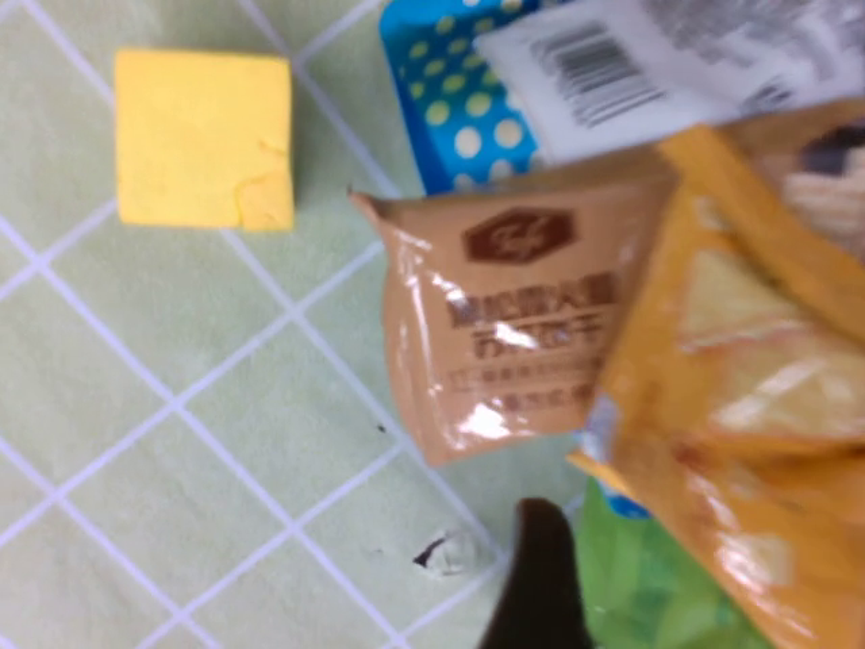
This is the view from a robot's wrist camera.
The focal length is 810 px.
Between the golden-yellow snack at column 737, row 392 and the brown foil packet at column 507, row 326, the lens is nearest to the golden-yellow snack.
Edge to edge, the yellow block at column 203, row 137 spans 3.5 cm.
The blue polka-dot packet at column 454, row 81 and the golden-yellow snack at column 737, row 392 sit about 9.5 cm from each other.
